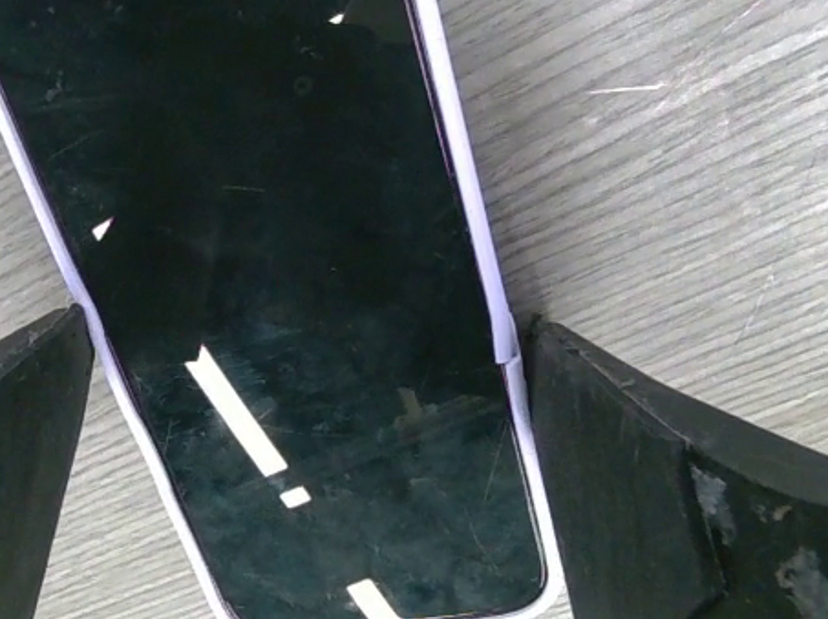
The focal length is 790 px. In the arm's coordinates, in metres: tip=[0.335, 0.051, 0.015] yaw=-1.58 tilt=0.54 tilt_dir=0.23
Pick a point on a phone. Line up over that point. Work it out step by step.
Phone: pixel (205, 33)
Going straight down, the gripper lands at: (304, 336)
Gap right in the picture ~ -0.015 m
Gap up in the picture ~ 0.056 m
Picture right, in the arm's axes = (cos(yaw), sin(yaw)) = (cos(-1.58), sin(-1.58)) = (-0.009, -1.000)
Picture up, in the arm's axes = (-sin(yaw), cos(yaw)) = (1.000, -0.009)
Move = gap right * picture right + gap up * picture up = -0.015 * (-0.009, -1.000) + 0.056 * (1.000, -0.009) = (0.056, 0.014) m
Target = tip + move = (0.335, 0.051) + (0.056, 0.014) = (0.391, 0.065) m
Length of the move = sqrt(0.056**2 + 0.014**2) = 0.058 m
Lined up before the move (within 0.02 m)? 0.058 >= 0.02, so no
